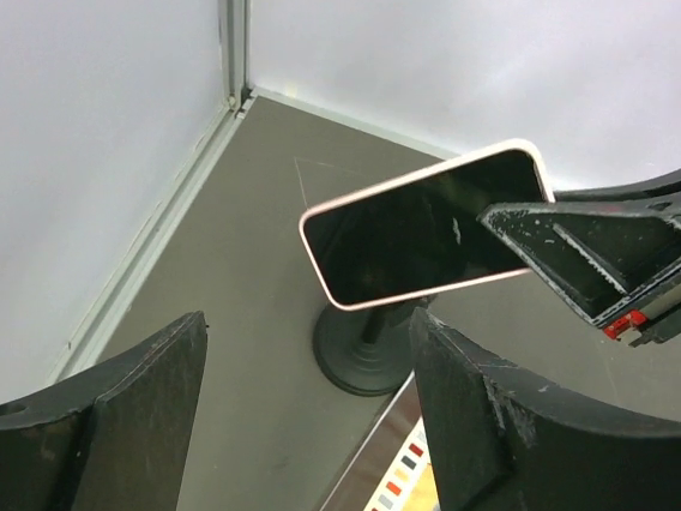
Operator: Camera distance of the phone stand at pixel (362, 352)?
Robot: 48.4 cm
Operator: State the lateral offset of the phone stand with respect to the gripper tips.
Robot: right 5.8 cm
